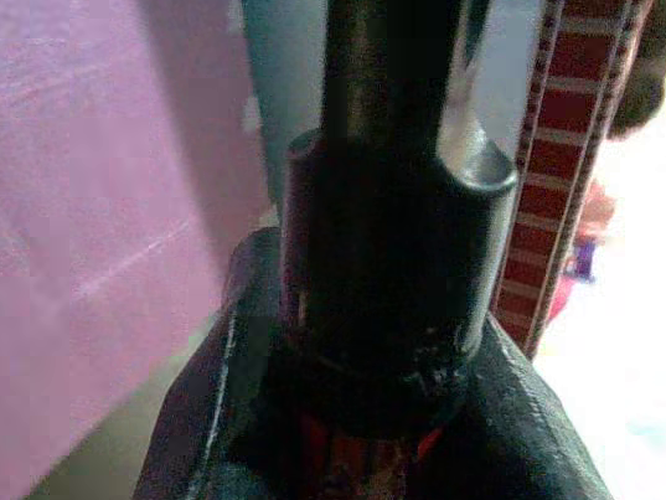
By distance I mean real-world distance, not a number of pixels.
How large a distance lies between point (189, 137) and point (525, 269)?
1.277ft

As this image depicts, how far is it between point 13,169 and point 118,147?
8.5 cm

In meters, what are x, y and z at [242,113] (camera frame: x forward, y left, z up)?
(0.513, 0.093, 0.139)

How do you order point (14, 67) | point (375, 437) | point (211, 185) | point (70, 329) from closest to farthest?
point (375, 437)
point (14, 67)
point (70, 329)
point (211, 185)

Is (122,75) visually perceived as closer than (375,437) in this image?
No

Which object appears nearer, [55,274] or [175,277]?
[55,274]

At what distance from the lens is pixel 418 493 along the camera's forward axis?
2.61 inches

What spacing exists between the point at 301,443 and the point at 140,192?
400 mm

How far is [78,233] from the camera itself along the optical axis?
1.247 ft

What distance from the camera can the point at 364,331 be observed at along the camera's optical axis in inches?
2.15

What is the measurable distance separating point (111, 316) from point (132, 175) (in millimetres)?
124

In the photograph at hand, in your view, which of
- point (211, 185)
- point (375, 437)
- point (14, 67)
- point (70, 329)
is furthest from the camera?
point (211, 185)

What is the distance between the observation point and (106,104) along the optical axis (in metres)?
0.375

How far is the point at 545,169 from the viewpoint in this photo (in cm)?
49.7

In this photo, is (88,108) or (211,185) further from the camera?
(211,185)

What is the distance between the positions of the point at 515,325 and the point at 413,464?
595mm

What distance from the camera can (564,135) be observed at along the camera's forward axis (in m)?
0.470

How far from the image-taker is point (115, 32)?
14.44 inches

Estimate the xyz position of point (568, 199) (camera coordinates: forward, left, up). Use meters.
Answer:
(0.505, -0.232, 0.050)

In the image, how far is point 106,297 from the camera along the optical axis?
41.7cm

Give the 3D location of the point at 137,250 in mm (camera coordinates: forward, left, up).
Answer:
(434, 173, 0)

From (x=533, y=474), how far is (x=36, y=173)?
0.374 meters

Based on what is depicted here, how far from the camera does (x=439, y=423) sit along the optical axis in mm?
61
